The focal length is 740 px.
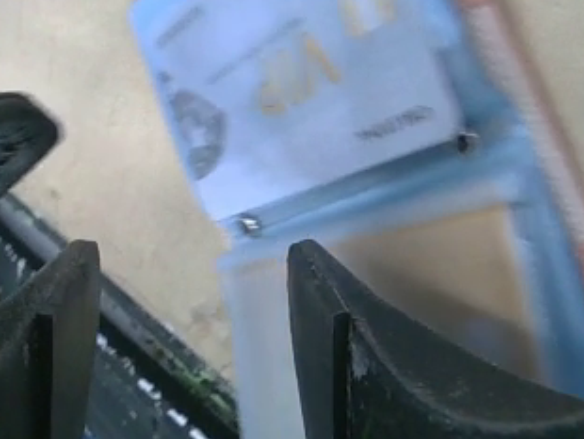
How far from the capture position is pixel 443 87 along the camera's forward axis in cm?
12.6

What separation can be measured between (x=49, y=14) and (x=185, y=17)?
103 mm

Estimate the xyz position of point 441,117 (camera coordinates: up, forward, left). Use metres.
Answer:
(0.017, 0.128, -0.025)

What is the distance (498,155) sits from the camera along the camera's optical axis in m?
0.131

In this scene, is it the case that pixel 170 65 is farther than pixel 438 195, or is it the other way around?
pixel 170 65

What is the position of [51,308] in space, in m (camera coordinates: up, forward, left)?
(-0.013, 0.102, 0.034)

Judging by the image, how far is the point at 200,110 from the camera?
18.2 centimetres

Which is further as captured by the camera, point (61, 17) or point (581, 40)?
point (61, 17)

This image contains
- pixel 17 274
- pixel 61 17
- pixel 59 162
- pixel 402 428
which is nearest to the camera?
pixel 402 428

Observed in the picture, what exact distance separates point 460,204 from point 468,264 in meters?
0.012

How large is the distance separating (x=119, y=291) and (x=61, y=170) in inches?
2.12

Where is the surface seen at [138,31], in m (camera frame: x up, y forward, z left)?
(0.051, 0.194, 0.041)

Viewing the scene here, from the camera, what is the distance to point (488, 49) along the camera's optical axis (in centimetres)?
12.8

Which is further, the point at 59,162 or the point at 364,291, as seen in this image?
the point at 59,162

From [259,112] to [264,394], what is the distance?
0.084 meters

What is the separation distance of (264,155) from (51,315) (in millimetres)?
78

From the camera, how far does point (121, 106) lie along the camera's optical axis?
23.4 cm

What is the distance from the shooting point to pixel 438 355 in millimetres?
92

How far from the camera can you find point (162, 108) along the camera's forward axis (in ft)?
0.643

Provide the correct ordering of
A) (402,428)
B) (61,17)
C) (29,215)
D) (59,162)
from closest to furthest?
(402,428) < (61,17) < (59,162) < (29,215)

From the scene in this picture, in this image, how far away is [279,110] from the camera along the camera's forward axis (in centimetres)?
15.8

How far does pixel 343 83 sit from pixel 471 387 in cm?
7.6

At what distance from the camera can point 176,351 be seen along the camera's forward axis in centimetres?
25.5
